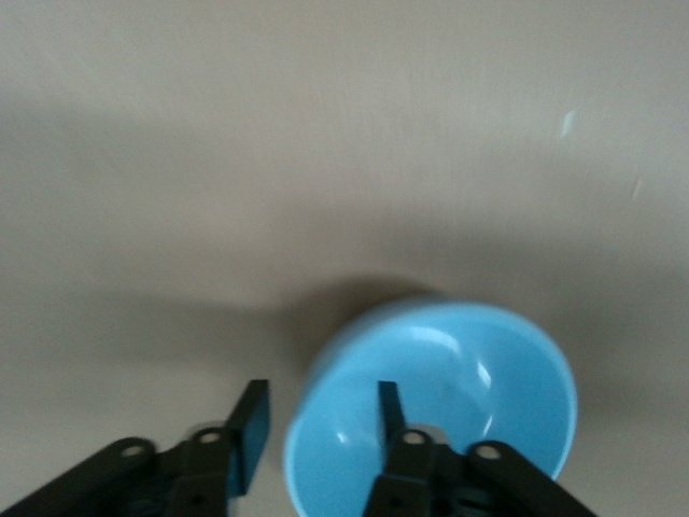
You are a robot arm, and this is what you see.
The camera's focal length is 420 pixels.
(1) find the forward offset of the blue bowl at pixel (474, 388) from the fingertips along the gripper's pointing direction
Use centimeters.
Solution: 5.2
(2) Am I to the right of the blue bowl at pixel (474, 388), meaning I should slide left?
Solution: no
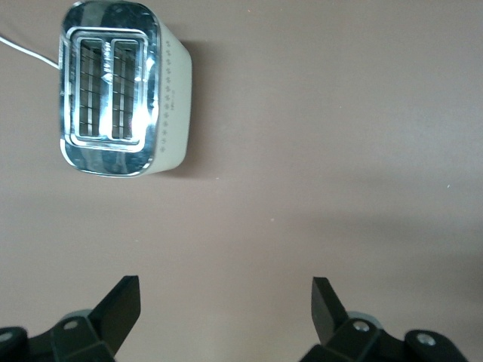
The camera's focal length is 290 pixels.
(3) find the forward offset of the toaster at pixel (121, 87) from the fingertips along the gripper's pointing direction
Use centimeters.
Solution: 30.0
(4) Am I to the right of the toaster at pixel (121, 87), meaning I should slide left?
Solution: yes
